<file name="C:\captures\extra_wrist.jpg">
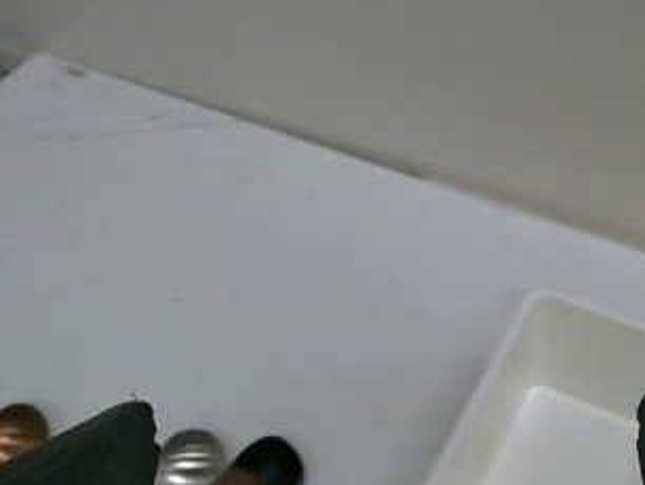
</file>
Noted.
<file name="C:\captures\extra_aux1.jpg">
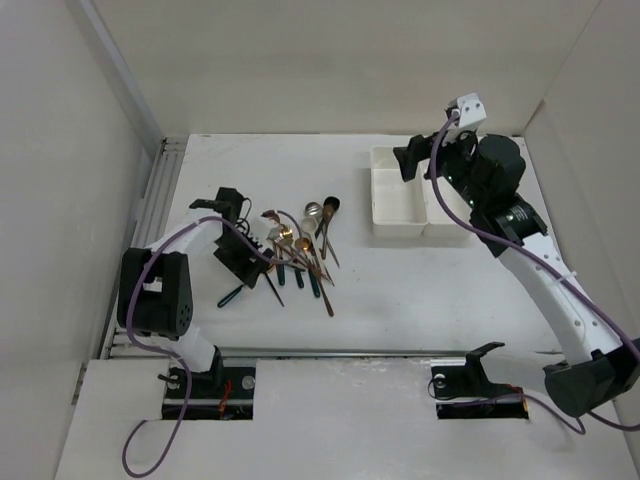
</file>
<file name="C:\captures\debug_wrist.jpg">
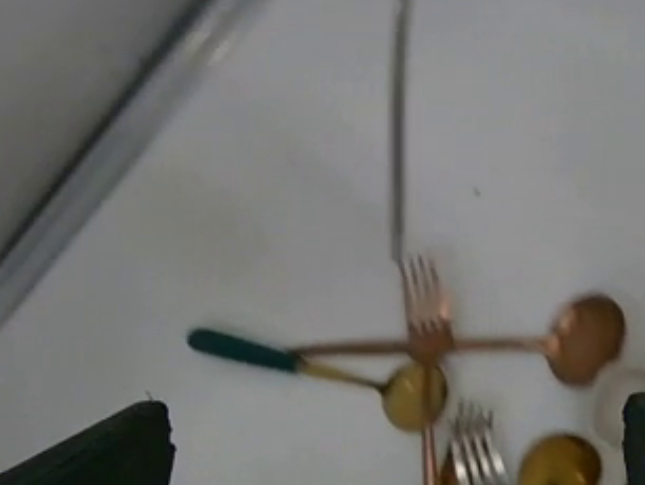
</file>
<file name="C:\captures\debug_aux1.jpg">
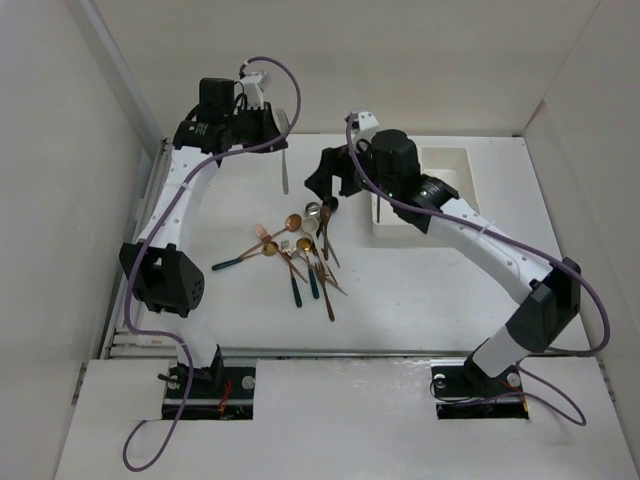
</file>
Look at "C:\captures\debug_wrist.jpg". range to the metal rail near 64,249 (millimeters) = 658
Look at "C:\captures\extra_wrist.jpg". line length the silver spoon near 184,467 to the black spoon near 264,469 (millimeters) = 54
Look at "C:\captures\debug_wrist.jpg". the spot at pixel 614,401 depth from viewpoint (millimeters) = 394
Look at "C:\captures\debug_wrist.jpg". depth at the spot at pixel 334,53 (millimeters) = 597
